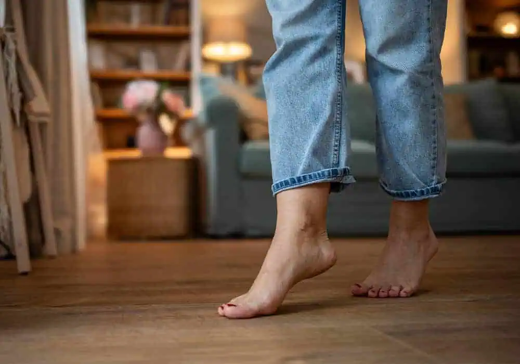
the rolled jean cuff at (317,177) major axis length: 0.20 m.
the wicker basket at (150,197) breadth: 0.39 m.
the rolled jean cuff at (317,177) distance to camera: 2.36 m.
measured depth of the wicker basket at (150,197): 4.09 m.
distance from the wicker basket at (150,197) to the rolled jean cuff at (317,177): 1.84 m.
